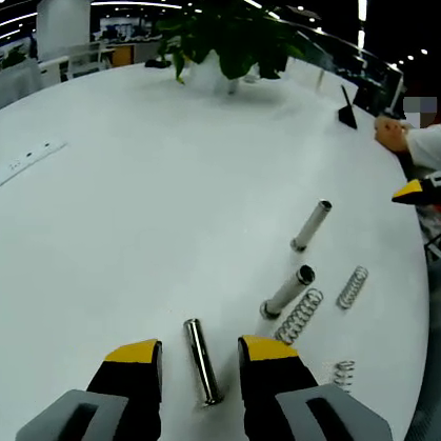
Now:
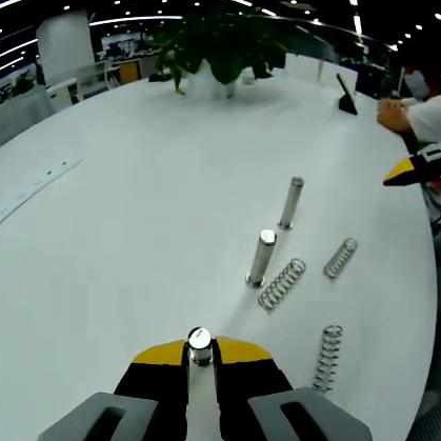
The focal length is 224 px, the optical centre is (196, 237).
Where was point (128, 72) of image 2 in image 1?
[122, 55]
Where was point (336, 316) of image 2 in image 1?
[347, 350]
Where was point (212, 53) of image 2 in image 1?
[221, 45]
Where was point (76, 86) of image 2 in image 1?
[67, 64]
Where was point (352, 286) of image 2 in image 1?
[360, 317]
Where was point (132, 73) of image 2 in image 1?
[125, 57]
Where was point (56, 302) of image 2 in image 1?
[33, 324]
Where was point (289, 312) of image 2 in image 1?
[306, 345]
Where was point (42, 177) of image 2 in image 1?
[21, 158]
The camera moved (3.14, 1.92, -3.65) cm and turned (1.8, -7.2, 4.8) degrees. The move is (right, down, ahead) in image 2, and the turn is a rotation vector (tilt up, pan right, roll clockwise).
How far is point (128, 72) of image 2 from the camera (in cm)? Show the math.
In image 1: (122, 55)
Lens distortion: too large to triangulate
Depth by eye ≈ 335.6 cm
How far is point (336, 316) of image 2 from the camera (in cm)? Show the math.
In image 1: (347, 350)
Lens distortion: too large to triangulate
Depth by eye ≈ 15.7 cm
